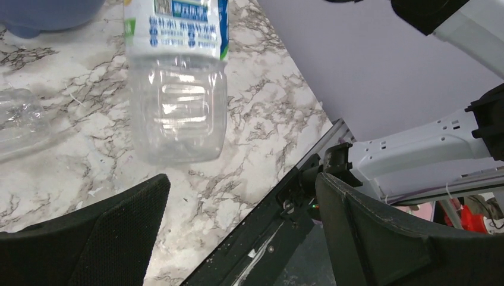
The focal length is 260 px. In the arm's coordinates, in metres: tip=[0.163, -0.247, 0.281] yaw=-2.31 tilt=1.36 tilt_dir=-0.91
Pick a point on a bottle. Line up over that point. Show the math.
Bottle: pixel (175, 30)
Where the gripper would land: (125, 227)
Error right in the picture ≈ -0.052 m, ignoring height (the point only appears right of the landing spot because of the viewpoint)
Error up in the picture ≈ 0.080 m
Picture right, in the arm's axes = (cos(yaw), sin(yaw)) = (cos(-2.31), sin(-2.31)) = (-0.674, -0.739)
Picture up, in the arm's axes = (-sin(yaw), cos(yaw)) = (0.739, -0.674)
Move = error right × picture right + error up × picture up = -0.052 × (-0.674, -0.739) + 0.080 × (0.739, -0.674) = (0.094, -0.015) m
New position = tip + move = (0.163, -0.247) + (0.094, -0.015) = (0.257, -0.262) m
Distance to move = √(0.094² + (-0.015)²) = 0.095 m
Lined up to begin with (within 0.02 m)? 0.095 ≥ 0.02, so no
